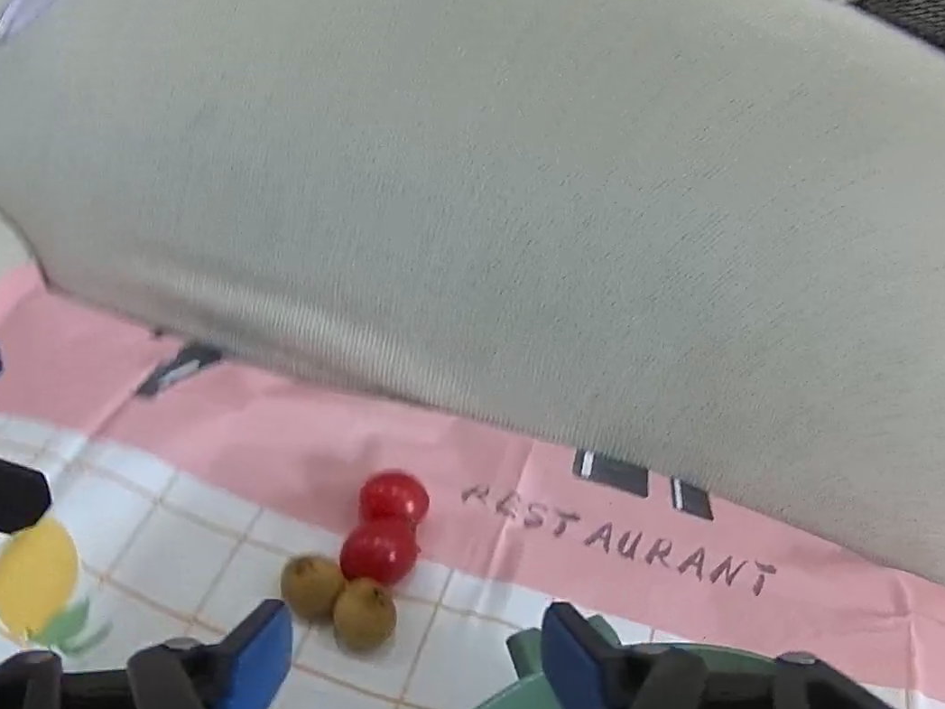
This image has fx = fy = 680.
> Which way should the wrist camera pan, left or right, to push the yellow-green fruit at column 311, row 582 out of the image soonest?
right
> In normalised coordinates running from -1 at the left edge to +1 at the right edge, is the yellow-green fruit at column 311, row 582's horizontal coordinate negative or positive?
negative
